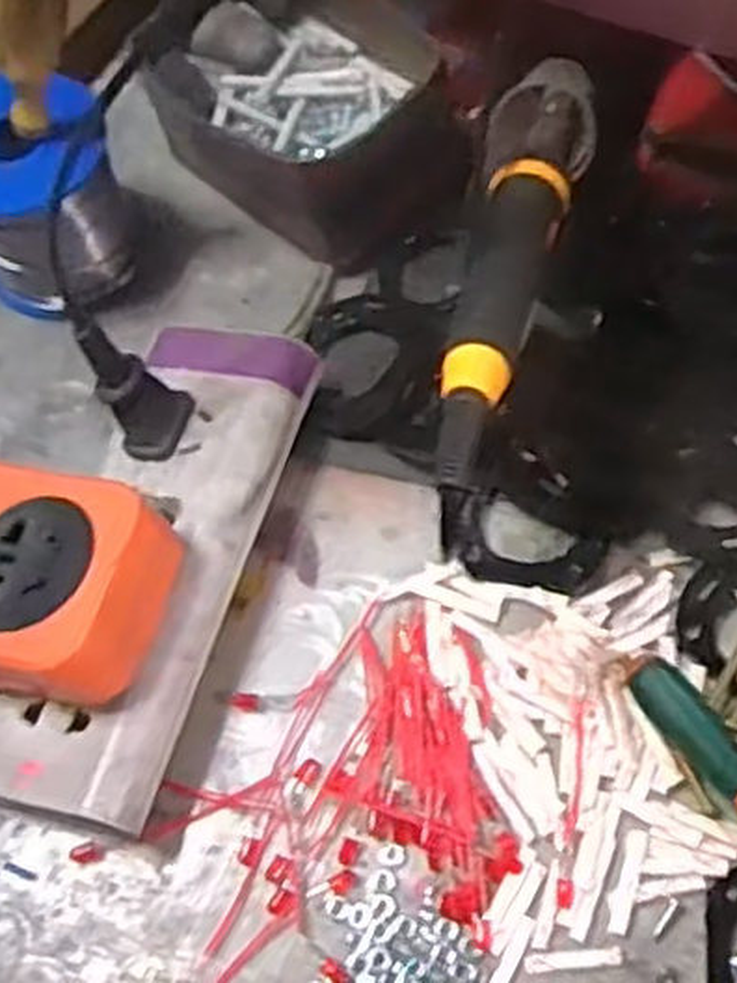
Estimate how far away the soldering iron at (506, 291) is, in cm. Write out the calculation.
Edge pixels: (559, 57), (465, 489)
True size across the view ≈ 12.9 cm
Size in the image = sqrt((559 - 465)^2 + (489 - 57)^2) = 442 px
Focal length ≈ 1120 px
Depth = focal length * true size / size in the image = 1120 * 12.9 / 442 = 32.7 cm
